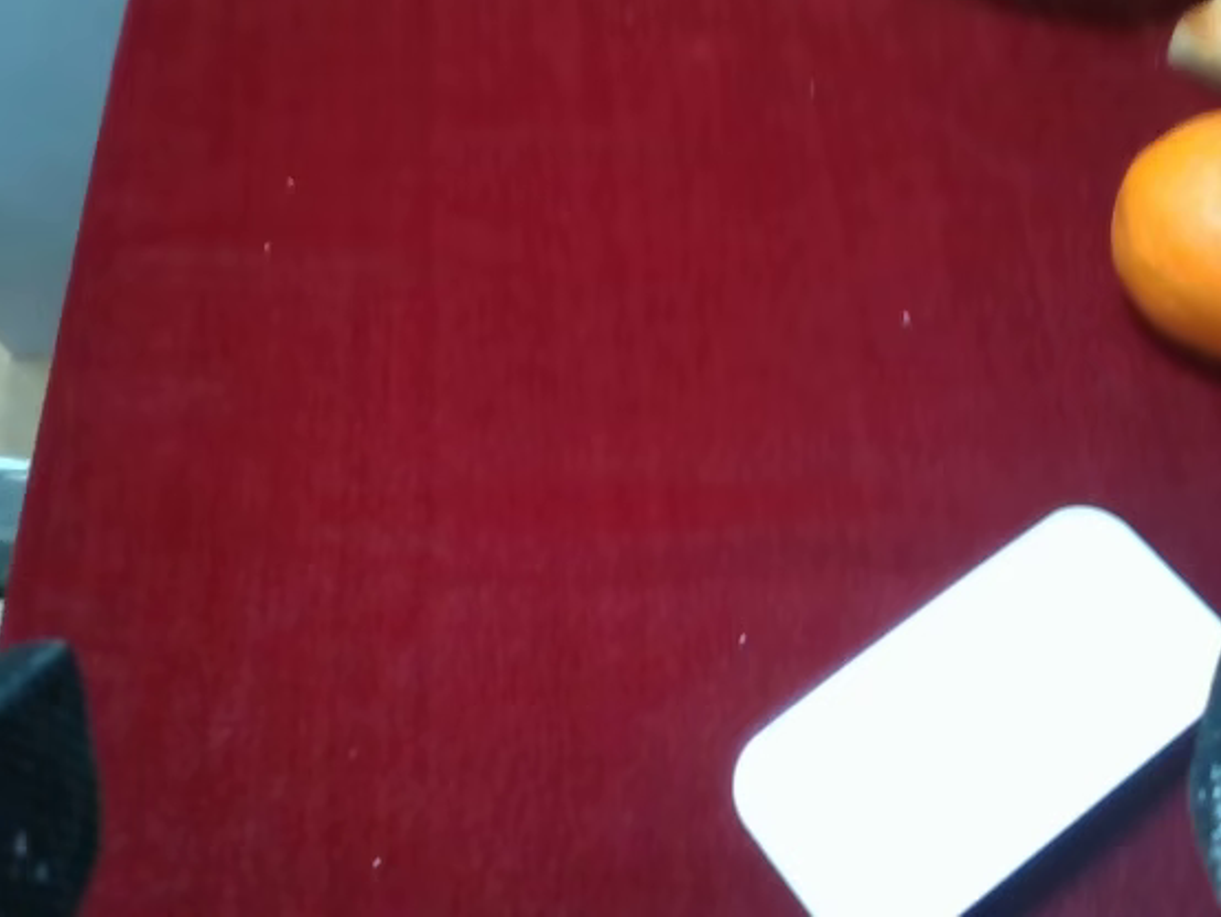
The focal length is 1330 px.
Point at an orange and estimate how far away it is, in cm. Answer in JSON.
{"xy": [1204, 206], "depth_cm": 38.0}
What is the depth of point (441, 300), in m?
0.431
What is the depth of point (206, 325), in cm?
43.0
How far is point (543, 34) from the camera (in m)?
0.479
